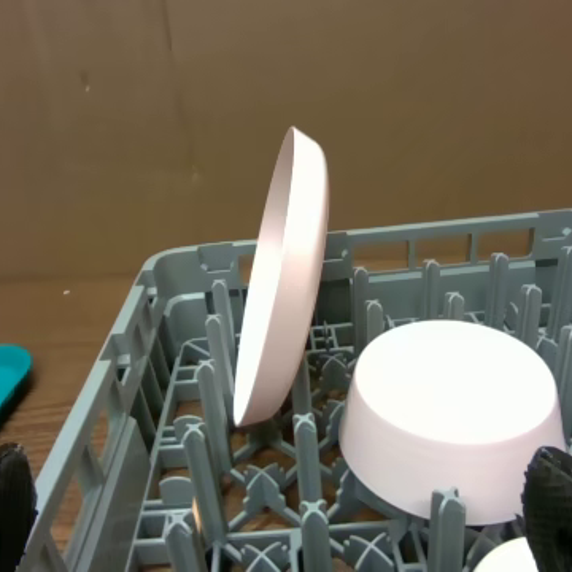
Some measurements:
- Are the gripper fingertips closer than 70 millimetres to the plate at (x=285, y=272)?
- no
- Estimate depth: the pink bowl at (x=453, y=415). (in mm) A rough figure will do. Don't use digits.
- two hundred forty millimetres
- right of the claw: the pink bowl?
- yes
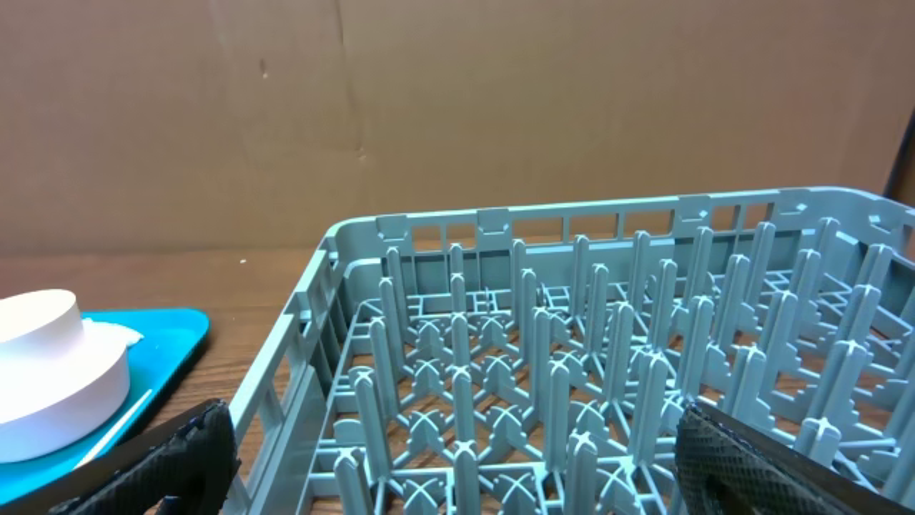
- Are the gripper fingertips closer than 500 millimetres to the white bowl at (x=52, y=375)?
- yes
